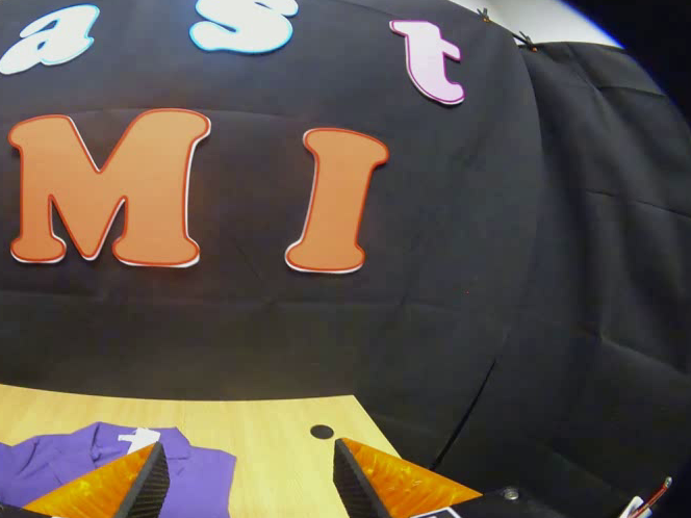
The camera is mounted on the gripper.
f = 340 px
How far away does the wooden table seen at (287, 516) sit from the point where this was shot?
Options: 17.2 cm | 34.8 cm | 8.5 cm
34.8 cm

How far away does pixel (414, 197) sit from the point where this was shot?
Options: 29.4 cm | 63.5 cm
63.5 cm

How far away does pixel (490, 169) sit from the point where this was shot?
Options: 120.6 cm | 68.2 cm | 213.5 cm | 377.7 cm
68.2 cm

